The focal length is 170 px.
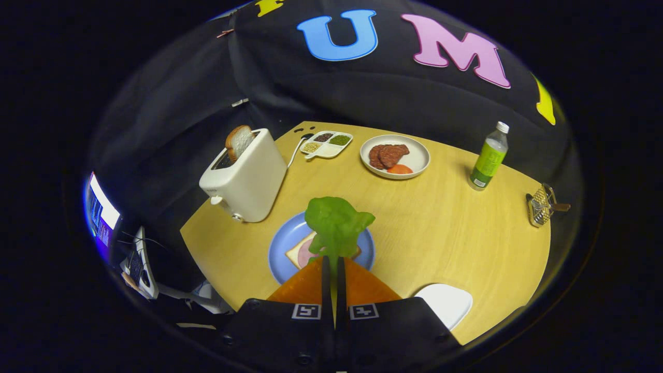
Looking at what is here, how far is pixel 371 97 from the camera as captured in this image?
1.768 ft

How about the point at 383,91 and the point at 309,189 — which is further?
the point at 383,91

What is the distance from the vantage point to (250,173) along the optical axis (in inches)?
12.65

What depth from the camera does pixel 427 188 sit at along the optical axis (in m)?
0.372

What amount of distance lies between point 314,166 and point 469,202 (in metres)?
0.447

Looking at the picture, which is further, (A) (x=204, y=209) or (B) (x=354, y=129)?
(B) (x=354, y=129)

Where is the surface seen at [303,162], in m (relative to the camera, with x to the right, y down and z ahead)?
(-0.107, -0.114, 0.530)

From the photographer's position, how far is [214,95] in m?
0.565

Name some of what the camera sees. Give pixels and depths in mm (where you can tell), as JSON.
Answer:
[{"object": "white tray", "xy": [448, 303]}, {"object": "green bottle", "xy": [488, 158]}, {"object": "round wooden table", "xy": [440, 233], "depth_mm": 290}, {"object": "white plate", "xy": [395, 155], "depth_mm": 440}, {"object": "blue plate", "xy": [282, 243], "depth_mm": 308}, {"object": "small wire rack", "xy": [540, 206]}]

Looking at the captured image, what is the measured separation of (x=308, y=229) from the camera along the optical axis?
1.073 feet

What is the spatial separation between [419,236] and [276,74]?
949 mm

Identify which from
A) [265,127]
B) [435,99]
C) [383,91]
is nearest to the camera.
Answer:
[435,99]

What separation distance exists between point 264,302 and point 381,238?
28.1cm

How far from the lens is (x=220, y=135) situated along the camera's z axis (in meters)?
0.714

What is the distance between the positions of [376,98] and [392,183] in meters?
0.401

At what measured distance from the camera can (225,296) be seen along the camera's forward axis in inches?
10.03

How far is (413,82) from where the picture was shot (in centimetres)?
40.4

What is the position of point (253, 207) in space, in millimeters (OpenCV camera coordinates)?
(-185, 38, 345)
